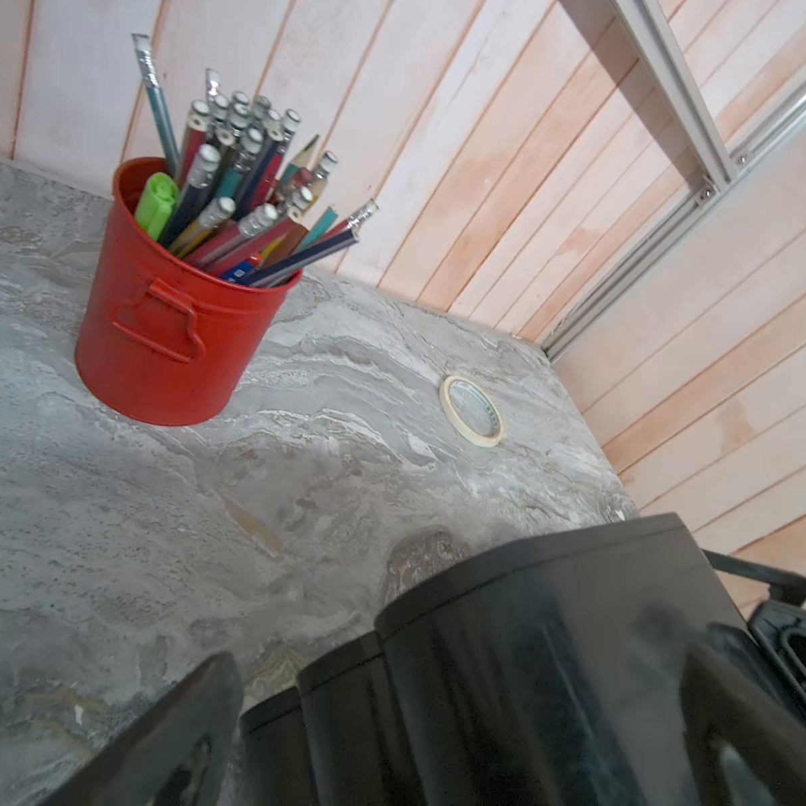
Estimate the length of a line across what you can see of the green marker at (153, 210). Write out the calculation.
Actual size ≈ 2.6 cm
Opposite edges: (145, 232), (168, 176)
Size in pixels = sqrt((168 - 145)^2 + (232 - 176)^2) = 61 px
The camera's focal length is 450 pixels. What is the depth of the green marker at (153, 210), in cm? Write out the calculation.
Depth = focal length * actual size / size in pixels = 450 * 2.6 / 61 = 19.2 cm
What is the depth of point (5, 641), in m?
0.187
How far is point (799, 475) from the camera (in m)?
0.628
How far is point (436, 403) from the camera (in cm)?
49.5
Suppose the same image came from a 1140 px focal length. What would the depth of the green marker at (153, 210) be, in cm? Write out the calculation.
Depth = focal length * actual size / size in pixels = 1140 * 2.6 / 61 = 48.6 cm
